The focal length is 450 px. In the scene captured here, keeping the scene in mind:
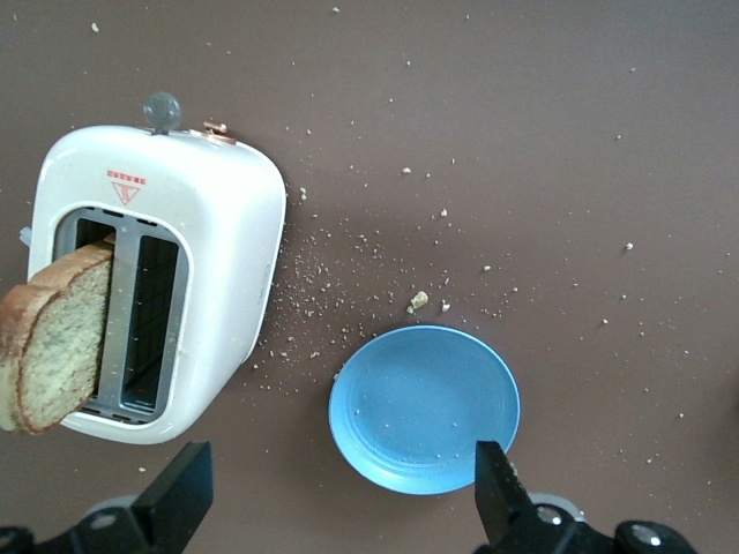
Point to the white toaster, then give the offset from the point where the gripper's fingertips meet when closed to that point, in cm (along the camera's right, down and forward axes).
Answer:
[221,231], offset (-8.6, -9.4, 11.9)

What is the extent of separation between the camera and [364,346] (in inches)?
17.33

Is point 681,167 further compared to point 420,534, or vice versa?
point 420,534

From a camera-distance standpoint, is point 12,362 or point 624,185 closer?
point 12,362

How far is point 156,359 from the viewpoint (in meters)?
0.35

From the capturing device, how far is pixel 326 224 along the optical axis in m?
0.44

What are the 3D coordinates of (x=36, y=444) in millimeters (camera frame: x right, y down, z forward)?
(-389, 188, 512)

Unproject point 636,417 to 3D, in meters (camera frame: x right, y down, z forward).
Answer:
(0.286, 0.147, 0.482)

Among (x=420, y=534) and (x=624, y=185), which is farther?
(x=420, y=534)

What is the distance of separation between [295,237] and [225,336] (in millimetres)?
141

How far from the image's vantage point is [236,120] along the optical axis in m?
0.41

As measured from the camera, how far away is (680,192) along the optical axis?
41.9 cm

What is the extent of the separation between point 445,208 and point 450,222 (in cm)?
1.5

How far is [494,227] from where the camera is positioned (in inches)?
17.05

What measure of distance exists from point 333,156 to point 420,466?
1.132ft

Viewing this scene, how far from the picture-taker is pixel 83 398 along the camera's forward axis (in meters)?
0.31

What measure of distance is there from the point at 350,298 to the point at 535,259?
18.7cm

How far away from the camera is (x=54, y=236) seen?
0.931ft
